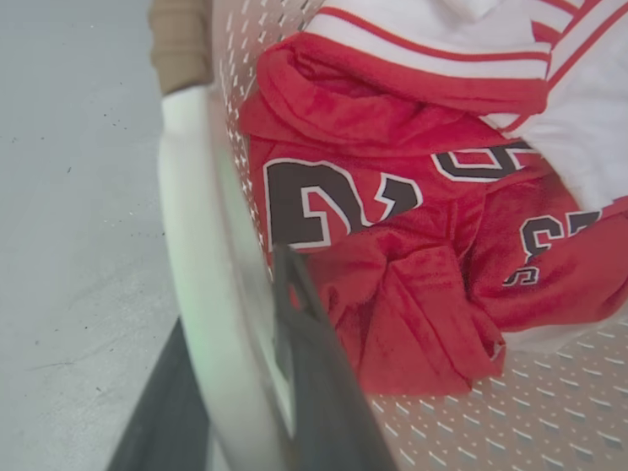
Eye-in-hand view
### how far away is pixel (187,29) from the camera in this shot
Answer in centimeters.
7.3 cm

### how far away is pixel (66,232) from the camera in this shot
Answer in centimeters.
21.5 cm

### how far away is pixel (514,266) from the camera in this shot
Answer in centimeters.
21.4 cm

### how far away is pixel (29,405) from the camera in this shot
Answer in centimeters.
22.2 cm

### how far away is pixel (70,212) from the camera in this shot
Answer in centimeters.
21.3 cm

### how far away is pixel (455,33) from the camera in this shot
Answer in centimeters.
18.6 cm

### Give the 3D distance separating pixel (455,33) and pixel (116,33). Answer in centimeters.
16.6 cm

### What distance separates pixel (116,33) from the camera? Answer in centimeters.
20.3 cm

